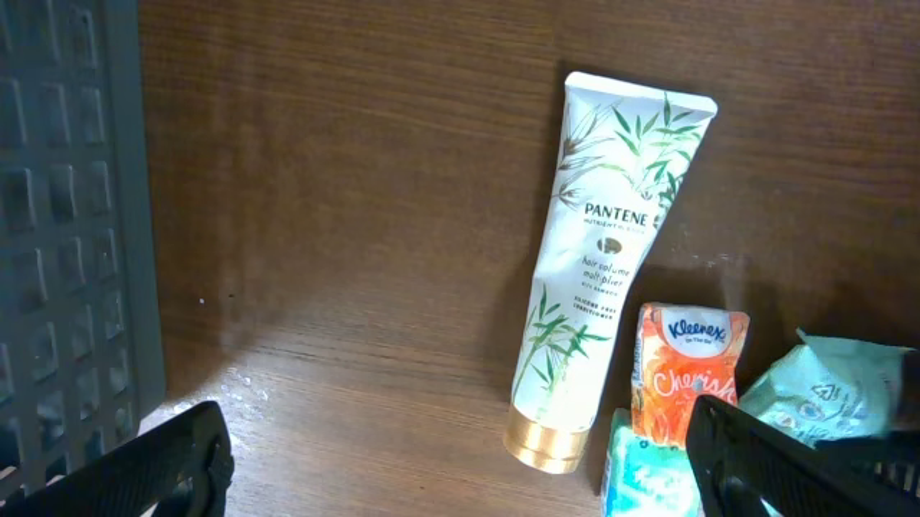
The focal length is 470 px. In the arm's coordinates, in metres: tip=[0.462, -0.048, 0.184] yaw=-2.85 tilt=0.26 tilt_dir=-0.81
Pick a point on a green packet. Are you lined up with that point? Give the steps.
Green packet: pixel (825, 395)
Spot straight below the gripper: (498, 246)
Offset right in the picture ≈ 0.179 m
Offset up in the picture ≈ -0.071 m
Picture right, in the arm's axes = (cos(yaw), sin(yaw)) = (cos(-2.85), sin(-2.85)) = (-0.958, -0.287)
Picture up, in the arm's axes = (-sin(yaw), cos(yaw)) = (0.287, -0.958)
Move = offset right * picture right + offset up * picture up = 0.179 * (-0.958, -0.287) + (-0.071) * (0.287, -0.958) = (-0.192, 0.017) m
New position = tip + move = (0.462, -0.048) + (-0.192, 0.017) = (0.270, -0.031) m
Distance to move = sqrt((-0.192)^2 + 0.017^2) = 0.193 m
Lined up (within 0.02 m)? 0.193 >= 0.02, so no
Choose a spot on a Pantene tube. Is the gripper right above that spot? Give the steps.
Pantene tube: pixel (634, 127)
Spot straight below the gripper: (498, 246)
Offset right in the picture ≈ 0.067 m
Offset up in the picture ≈ 0.068 m
Picture right, in the arm's axes = (cos(yaw), sin(yaw)) = (cos(-2.85), sin(-2.85)) = (-0.958, -0.287)
Picture up, in the arm's axes = (-sin(yaw), cos(yaw)) = (0.287, -0.958)
Move = offset right * picture right + offset up * picture up = 0.067 * (-0.958, -0.287) + 0.068 * (0.287, -0.958) = (-0.045, -0.084) m
New position = tip + move = (0.462, -0.048) + (-0.045, -0.084) = (0.417, -0.132) m
Distance to move = sqrt((-0.045)^2 + (-0.084)^2) = 0.095 m
Lined up (within 0.02 m)? 0.095 >= 0.02, so no
